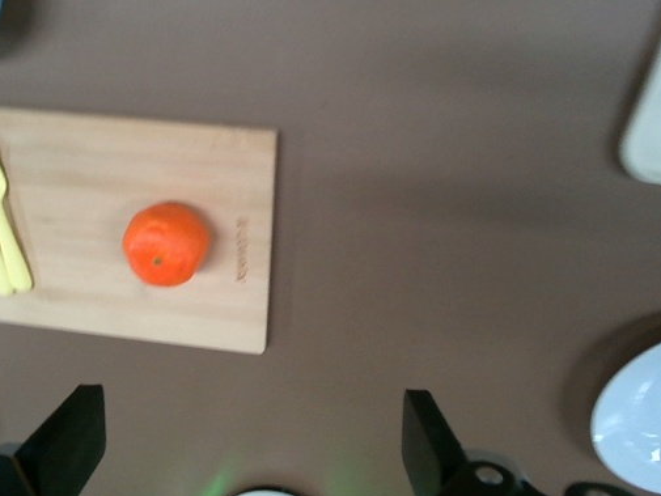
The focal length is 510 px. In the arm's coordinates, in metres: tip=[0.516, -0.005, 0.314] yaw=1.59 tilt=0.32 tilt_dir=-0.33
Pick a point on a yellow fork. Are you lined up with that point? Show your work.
Yellow fork: at (11, 249)
Where the gripper would land: (313, 161)
Gap right in the image ≈ -0.306 m
Gap up in the image ≈ -0.089 m
Image right, in the arm's axes = (cos(yaw), sin(yaw)) = (cos(1.59), sin(1.59)) = (-0.019, 1.000)
Image up, in the arm's axes = (-sin(yaw), cos(yaw)) = (-1.000, -0.019)
Move = gap right × image right + gap up × image up = -0.306 × (-0.019, 1.000) + (-0.089) × (-1.000, -0.019) = (0.095, -0.304) m
Goal = tip + move = (0.516, -0.005) + (0.095, -0.304) = (0.611, -0.309) m
Length of the move = √(0.095² + (-0.304)²) = 0.318 m
Lined up (within 0.02 m)? 0.318 ≥ 0.02, so no
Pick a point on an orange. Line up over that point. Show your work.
Orange: at (166, 244)
Where the gripper would land: (313, 161)
Gap right in the image ≈ -0.122 m
Gap up in the image ≈ -0.057 m
Image right, in the arm's axes = (cos(yaw), sin(yaw)) = (cos(1.59), sin(1.59)) = (-0.019, 1.000)
Image up, in the arm's axes = (-sin(yaw), cos(yaw)) = (-1.000, -0.019)
Move = gap right × image right + gap up × image up = -0.122 × (-0.019, 1.000) + (-0.057) × (-1.000, -0.019) = (0.059, -0.121) m
Goal = tip + move = (0.516, -0.005) + (0.059, -0.121) = (0.575, -0.126) m
Length of the move = √(0.059² + (-0.121)²) = 0.135 m
Lined up to begin with (within 0.02 m)? 0.135 ≥ 0.02, so no
